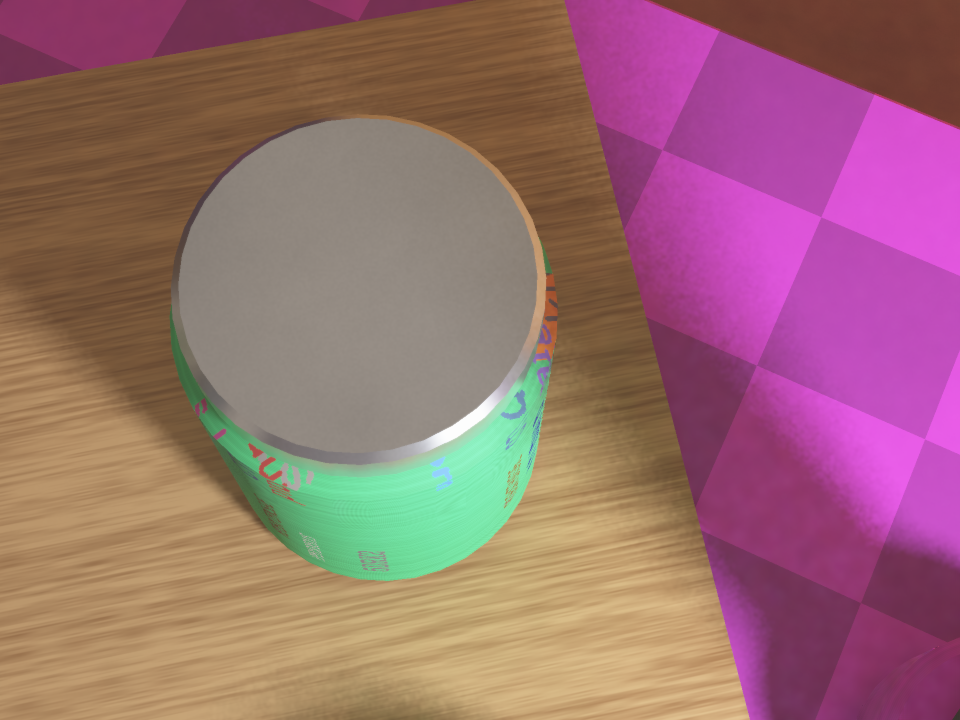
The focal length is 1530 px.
* **depth of the point at column 545, row 584:** 436 mm
* **the jar located at column 367, row 341 depth from viewpoint:** 326 mm
* **viewer distance to the point at column 237, row 148:** 478 mm
* **depth to the point at column 413, row 150:** 340 mm
* **camera depth of the point at column 474, row 500:** 371 mm
* **the point at column 237, row 148 ↔ the jar located at column 367, row 341 distance:** 173 mm
